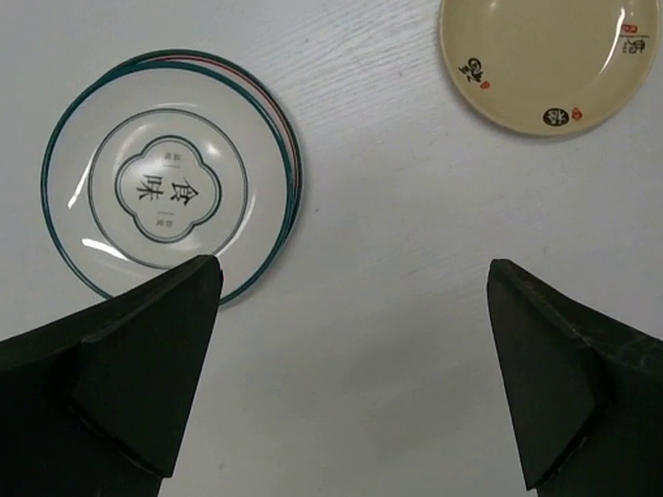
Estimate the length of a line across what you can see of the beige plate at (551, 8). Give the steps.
True span ≈ 15.2 cm
Edges: (440, 23), (659, 23)
Span in the image = 659 − 440 = 219 px
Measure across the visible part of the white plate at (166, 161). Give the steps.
True span ≈ 17.8 cm
Edges: (42, 174), (293, 185)
Span in the image = √((293 − 42)² + (185 − 174)²) = 251 px
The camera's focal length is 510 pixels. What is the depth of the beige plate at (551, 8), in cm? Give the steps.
Depth = focal length × true span ÷ span in the image = 510 × 15.2 ÷ 219 = 35.4 cm
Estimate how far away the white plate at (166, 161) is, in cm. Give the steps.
Depth = focal length × true span ÷ span in the image = 510 × 17.8 ÷ 251 = 36.2 cm
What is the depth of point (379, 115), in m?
0.37
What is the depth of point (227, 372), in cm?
39.2
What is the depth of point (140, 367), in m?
0.10
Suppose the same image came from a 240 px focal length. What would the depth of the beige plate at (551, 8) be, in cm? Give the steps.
Depth = focal length × true span ÷ span in the image = 240 × 15.2 ÷ 219 = 16.7 cm
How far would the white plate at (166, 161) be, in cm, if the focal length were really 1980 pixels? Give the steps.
Depth = focal length × true span ÷ span in the image = 1980 × 17.8 ÷ 251 = 140.4 cm
